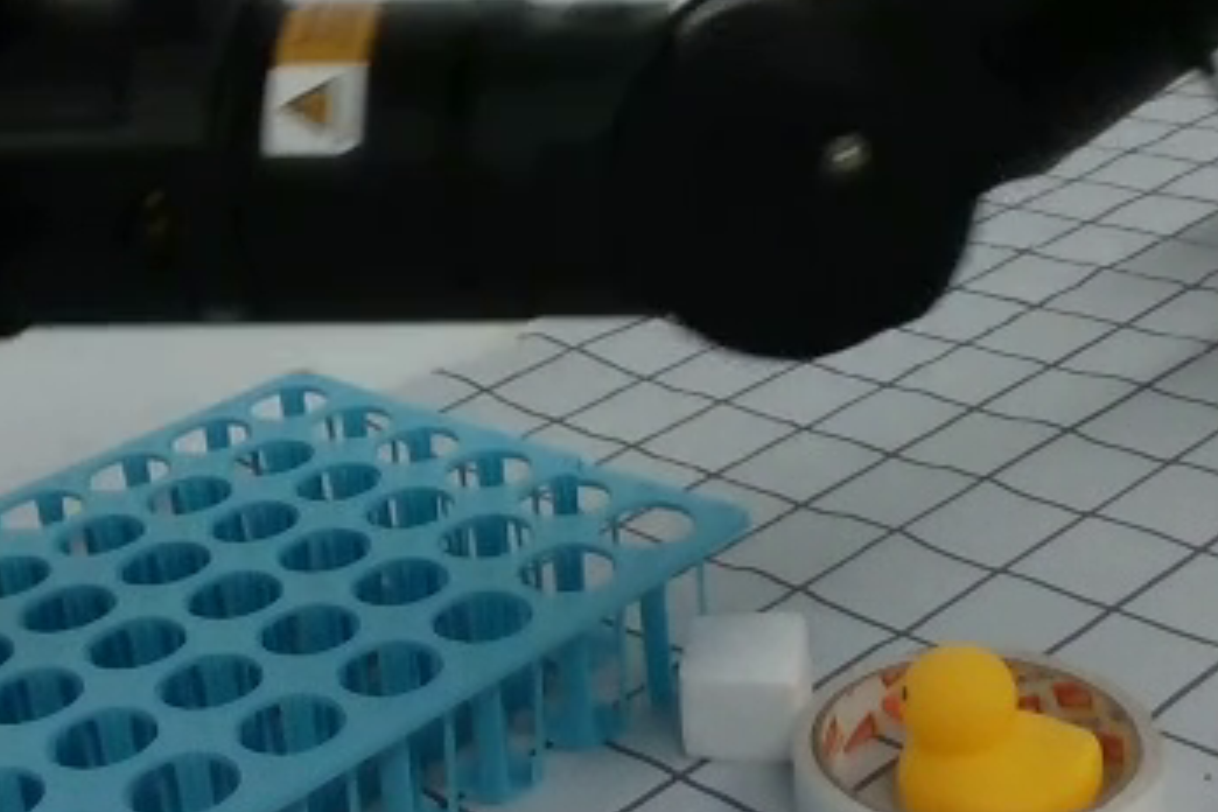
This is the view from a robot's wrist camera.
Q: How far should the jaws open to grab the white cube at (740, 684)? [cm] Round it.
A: 3 cm
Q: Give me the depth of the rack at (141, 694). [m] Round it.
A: 0.53 m
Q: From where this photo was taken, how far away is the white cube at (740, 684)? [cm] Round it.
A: 56 cm
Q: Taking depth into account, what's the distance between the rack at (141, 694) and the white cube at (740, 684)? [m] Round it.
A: 0.16 m
